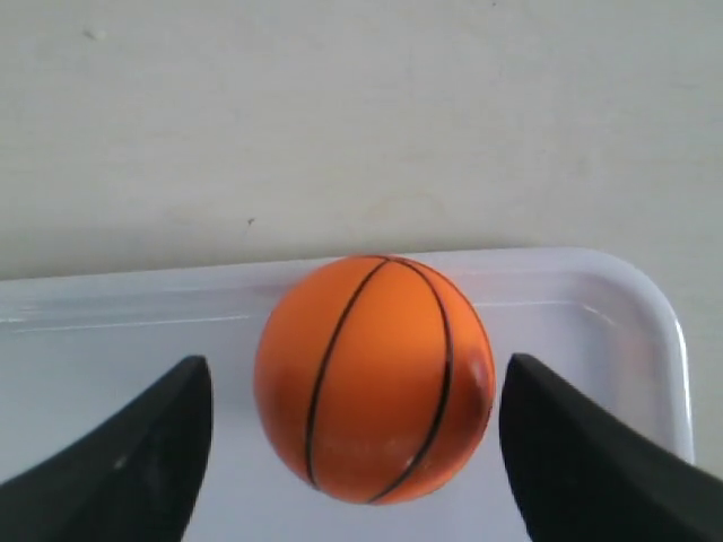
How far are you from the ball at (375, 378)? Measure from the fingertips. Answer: 10 millimeters
